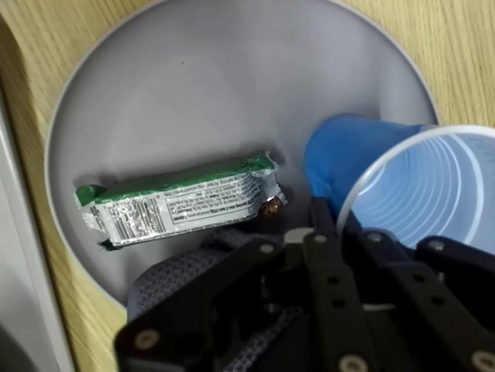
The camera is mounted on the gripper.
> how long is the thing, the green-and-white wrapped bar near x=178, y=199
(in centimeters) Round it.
I'd guess 13 centimeters.
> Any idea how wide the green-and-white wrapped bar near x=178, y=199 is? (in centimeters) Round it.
Just about 4 centimeters.
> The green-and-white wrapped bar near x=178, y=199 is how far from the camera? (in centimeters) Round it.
Maybe 24 centimeters.
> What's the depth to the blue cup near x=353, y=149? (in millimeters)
Roughly 170 millimeters.
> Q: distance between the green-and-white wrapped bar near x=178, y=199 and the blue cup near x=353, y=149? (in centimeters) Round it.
They're about 12 centimeters apart.
